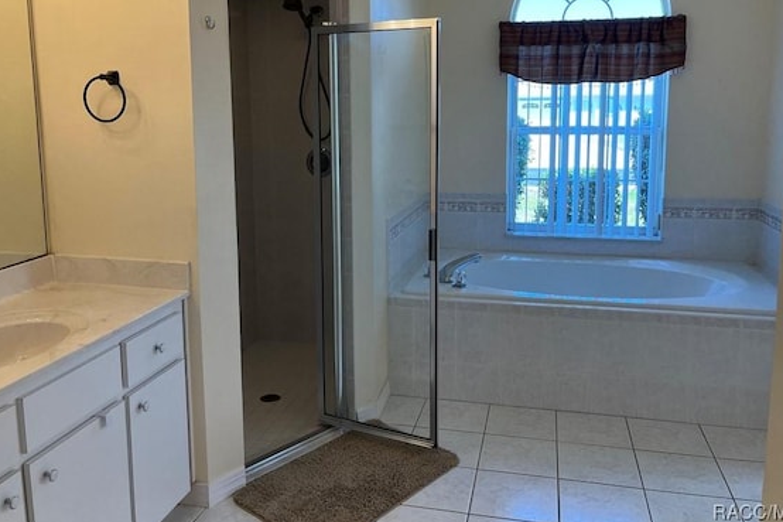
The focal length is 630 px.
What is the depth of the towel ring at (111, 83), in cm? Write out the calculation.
Edges: (107, 71), (107, 124)
Actual size ≈ 19.4 cm
Size in the image = 124 - 71 = 53 px
Distance = focal length × actual size / size in the image = 630 × 19.4 / 53 = 230.6 cm
